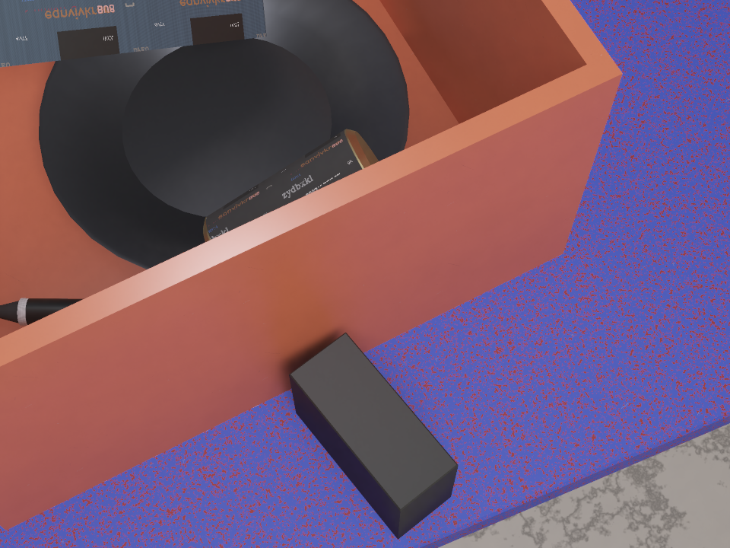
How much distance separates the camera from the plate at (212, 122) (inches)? Its depth is about 34.5in.
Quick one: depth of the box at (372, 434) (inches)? About 28.1in from the camera.
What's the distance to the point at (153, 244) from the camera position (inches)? 32.6in from the camera.
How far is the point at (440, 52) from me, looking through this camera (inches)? The point at (440, 52) sits about 33.4in away.
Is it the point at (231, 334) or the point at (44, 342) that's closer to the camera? The point at (44, 342) sits closer.
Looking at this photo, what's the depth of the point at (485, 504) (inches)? The point at (485, 504) sits about 30.5in away.
